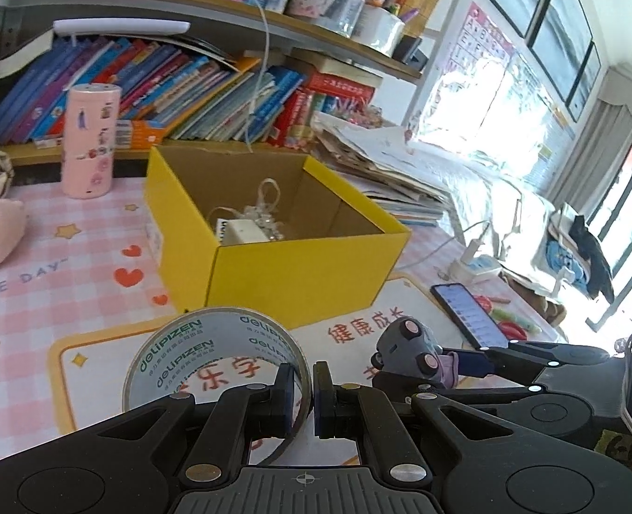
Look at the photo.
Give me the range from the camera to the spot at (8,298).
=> Its depth is about 25.0 centimetres.
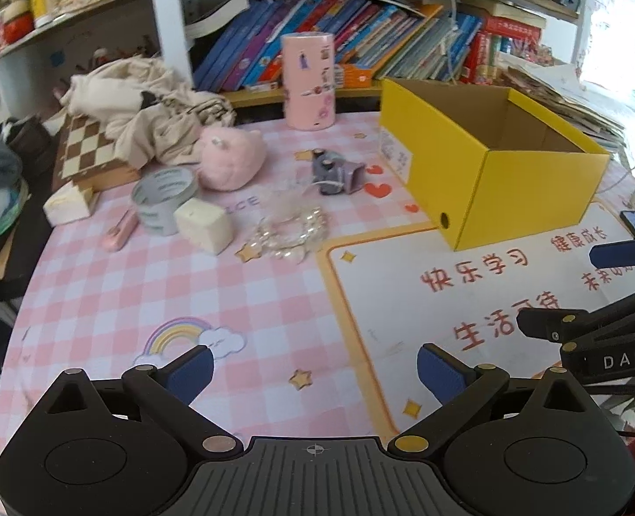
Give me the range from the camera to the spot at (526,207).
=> Its depth is about 29.7 centimetres.
